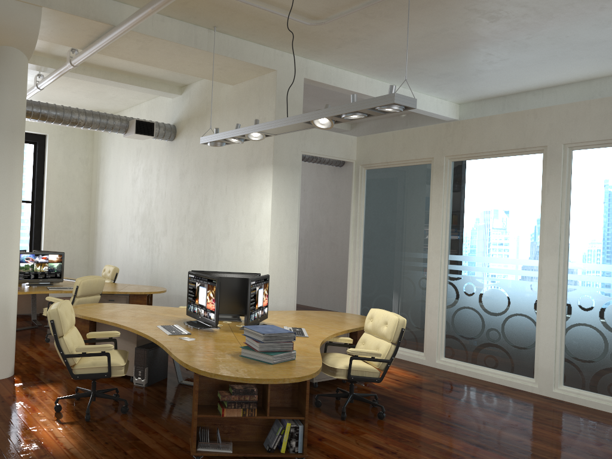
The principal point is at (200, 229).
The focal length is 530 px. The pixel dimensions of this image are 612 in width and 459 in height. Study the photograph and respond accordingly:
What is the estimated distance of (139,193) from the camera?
1120 cm

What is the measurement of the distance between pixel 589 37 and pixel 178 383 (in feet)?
22.1

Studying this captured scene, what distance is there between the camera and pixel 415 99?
15.0 feet

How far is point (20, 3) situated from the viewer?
571 cm

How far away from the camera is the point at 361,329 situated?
19.8 feet

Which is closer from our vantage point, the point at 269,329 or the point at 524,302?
the point at 269,329

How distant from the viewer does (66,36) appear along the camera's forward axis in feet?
21.9

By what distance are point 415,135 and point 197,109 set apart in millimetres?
3682

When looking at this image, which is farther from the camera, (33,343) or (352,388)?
(33,343)

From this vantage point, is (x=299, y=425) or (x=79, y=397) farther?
(x=79, y=397)

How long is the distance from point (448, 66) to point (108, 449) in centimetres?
733

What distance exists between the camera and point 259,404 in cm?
421

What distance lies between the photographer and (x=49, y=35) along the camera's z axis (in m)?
6.69

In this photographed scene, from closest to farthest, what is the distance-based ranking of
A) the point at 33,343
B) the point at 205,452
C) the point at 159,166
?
the point at 205,452 < the point at 33,343 < the point at 159,166

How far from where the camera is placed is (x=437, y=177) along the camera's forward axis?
24.4 feet

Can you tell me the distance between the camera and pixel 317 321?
20.6 feet

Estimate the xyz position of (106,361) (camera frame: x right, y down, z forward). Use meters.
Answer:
(-0.85, 1.20, 4.84)

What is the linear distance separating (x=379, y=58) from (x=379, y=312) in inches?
168

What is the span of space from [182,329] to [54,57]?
537 cm

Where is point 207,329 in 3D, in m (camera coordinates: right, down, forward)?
(0.07, 1.03, 5.46)

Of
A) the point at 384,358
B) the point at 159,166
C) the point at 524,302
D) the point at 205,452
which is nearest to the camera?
the point at 205,452

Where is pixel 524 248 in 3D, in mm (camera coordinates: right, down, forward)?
(3994, 232, 6527)

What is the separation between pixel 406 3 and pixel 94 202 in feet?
29.5
